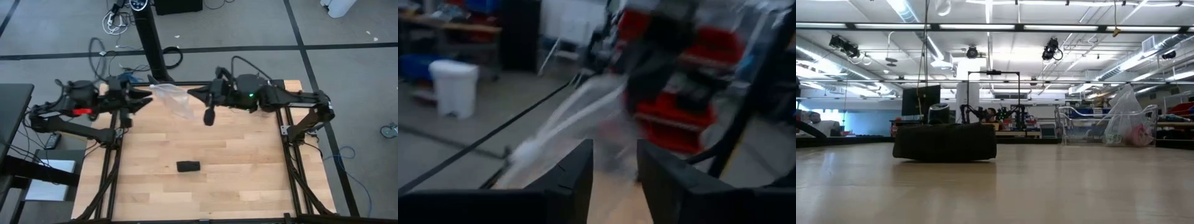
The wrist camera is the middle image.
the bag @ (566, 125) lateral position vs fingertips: Left: 3.4 centimeters.
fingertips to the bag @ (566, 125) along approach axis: 4.1 centimeters.
